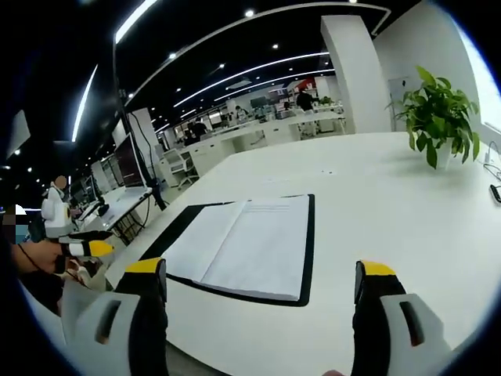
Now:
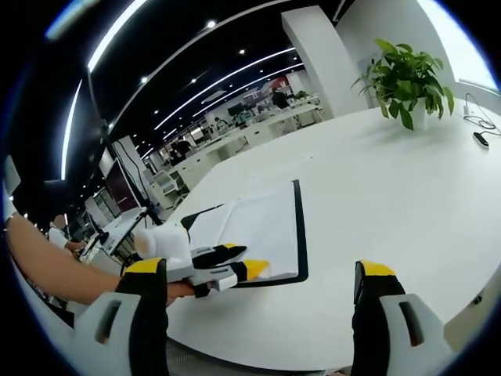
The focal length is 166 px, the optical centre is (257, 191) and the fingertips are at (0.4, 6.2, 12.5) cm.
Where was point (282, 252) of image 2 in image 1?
[287, 271]
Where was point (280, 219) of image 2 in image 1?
[290, 235]
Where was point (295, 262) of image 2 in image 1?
[298, 285]
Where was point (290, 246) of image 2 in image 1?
[296, 266]
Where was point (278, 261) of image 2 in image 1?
[281, 279]
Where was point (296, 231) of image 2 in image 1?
[304, 251]
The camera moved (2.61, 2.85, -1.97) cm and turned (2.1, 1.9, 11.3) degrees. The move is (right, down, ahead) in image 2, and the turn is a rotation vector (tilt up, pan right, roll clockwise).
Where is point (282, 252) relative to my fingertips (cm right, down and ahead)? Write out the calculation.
Match in image 1: (287, 271)
Lens distortion: too large to triangulate
Depth ≈ 26.9 cm
Right of the camera ≈ 4.4 cm
Down from the camera ≈ 10.5 cm
From the fingertips = (right, down, depth) - fingertips = (4.4, 10.5, 26.9) - (0.4, 6.2, 12.5) = (4.0, 4.3, 14.4) cm
Would the fingertips close on that exact spot? no
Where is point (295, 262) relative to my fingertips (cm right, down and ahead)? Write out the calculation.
Match in image 1: (298, 285)
Lens distortion: too large to triangulate
Depth ≈ 23.9 cm
Right of the camera ≈ 6.0 cm
Down from the camera ≈ 11.2 cm
From the fingertips = (right, down, depth) - fingertips = (6.0, 11.2, 23.9) - (0.4, 6.2, 12.5) = (5.6, 5.0, 11.4) cm
Would the fingertips close on that exact spot? no
